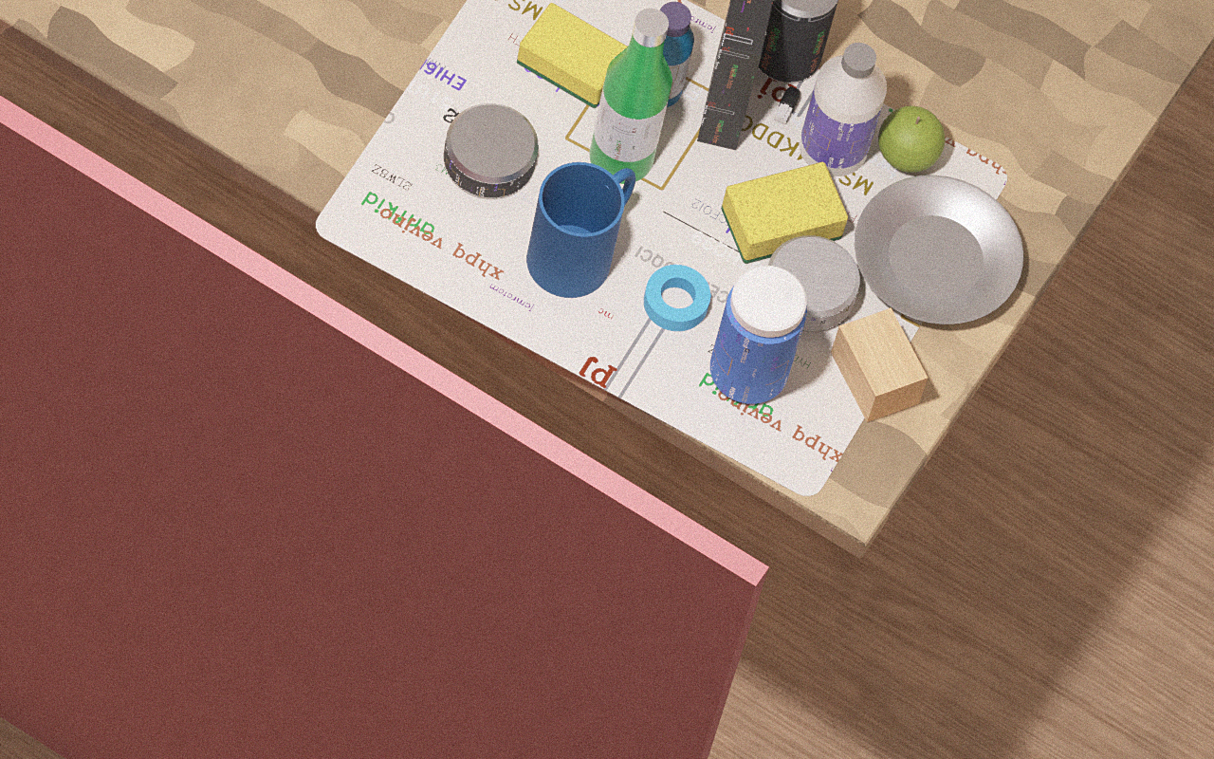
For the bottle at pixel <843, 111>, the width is 6 centimeters.
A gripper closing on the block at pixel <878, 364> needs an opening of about 7 centimeters.
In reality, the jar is 7 centimeters wide.
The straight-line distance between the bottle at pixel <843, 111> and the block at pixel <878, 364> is 24 centimeters.
